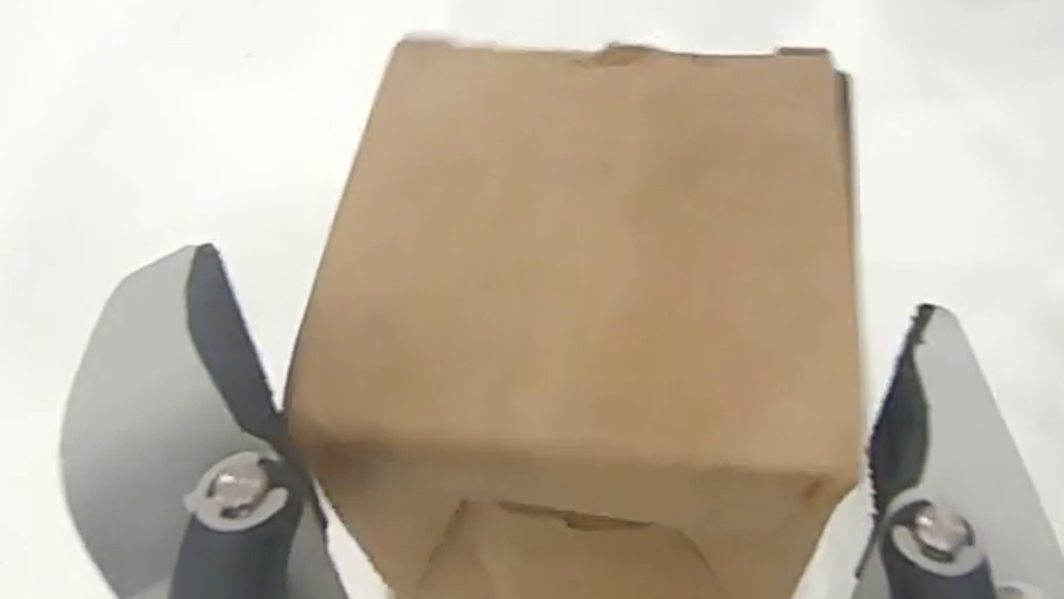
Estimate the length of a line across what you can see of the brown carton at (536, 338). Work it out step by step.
Physical span ≈ 7.1 cm
Edge pixels: (299, 331), (858, 349)
Apparent span = √((858 - 299)² + (349 - 331)²) = 559 px
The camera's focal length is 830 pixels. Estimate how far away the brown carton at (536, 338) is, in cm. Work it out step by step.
Distance = focal length × physical span / apparent span = 830 × 7.1 / 559 = 10.5 cm
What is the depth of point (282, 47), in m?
0.28
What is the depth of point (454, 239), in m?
0.11
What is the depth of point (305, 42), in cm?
28.0
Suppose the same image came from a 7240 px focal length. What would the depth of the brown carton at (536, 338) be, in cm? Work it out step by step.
Distance = focal length × physical span / apparent span = 7240 × 7.1 / 559 = 92.0 cm
